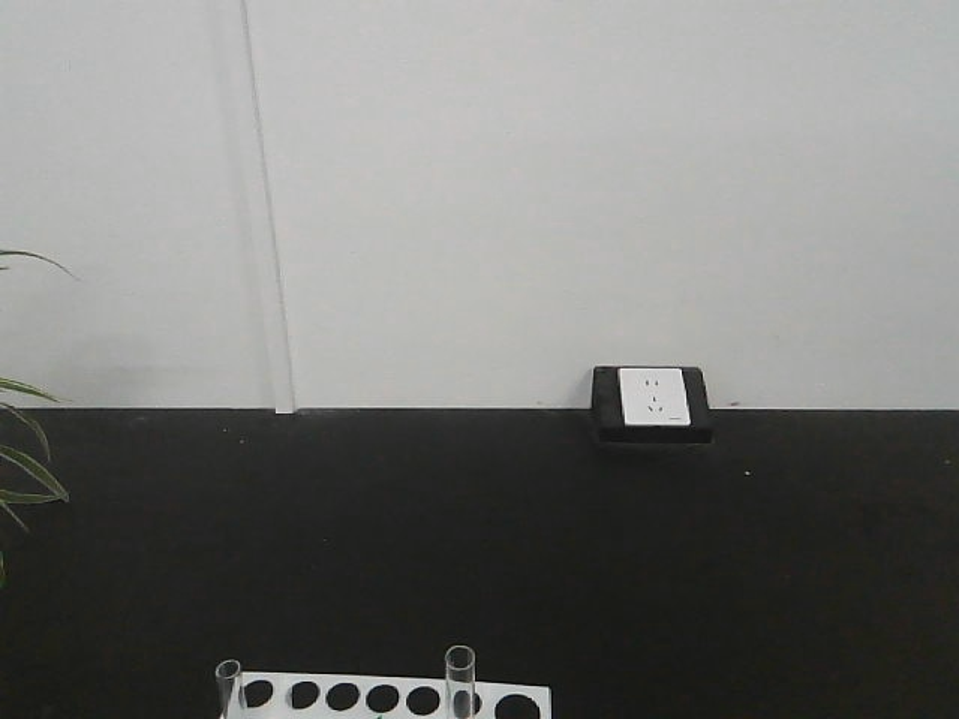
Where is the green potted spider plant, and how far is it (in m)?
(57, 495), 0.865 m
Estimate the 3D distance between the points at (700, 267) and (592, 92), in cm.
26.5
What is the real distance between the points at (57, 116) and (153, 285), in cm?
23.0
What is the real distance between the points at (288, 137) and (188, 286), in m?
0.250
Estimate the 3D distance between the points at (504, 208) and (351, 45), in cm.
26.2
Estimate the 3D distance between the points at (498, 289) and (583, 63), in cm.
29.6
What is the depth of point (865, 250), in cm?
95.3
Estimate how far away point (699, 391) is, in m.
1.001
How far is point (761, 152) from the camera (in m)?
0.907
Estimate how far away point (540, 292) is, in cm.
98.2
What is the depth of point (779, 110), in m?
0.884
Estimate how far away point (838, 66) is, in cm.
86.2
